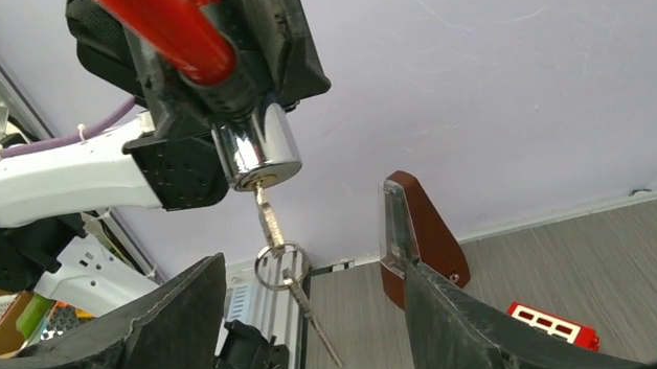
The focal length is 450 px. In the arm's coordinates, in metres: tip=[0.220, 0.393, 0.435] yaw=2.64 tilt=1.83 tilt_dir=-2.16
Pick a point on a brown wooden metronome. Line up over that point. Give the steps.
Brown wooden metronome: pixel (416, 236)
Where the gripper would land: (310, 265)
Gap right in the picture ≈ 0.049 m
Gap up in the picture ≈ 0.345 m
Picture right, in the arm's axes = (cos(yaw), sin(yaw)) = (cos(2.64), sin(2.64)) = (-0.877, 0.481)
Picture up, in the arm's axes = (-sin(yaw), cos(yaw)) = (-0.481, -0.877)
Move = gap right × picture right + gap up × picture up = 0.049 × (-0.877, 0.481) + 0.345 × (-0.481, -0.877) = (-0.209, -0.279) m
New position = tip + move = (0.220, 0.393) + (-0.209, -0.279) = (0.011, 0.114) m
Length of the move = √((-0.209)² + (-0.279)²) = 0.349 m
Lined up before moving (within 0.02 m)? 0.349 ≥ 0.02, so no
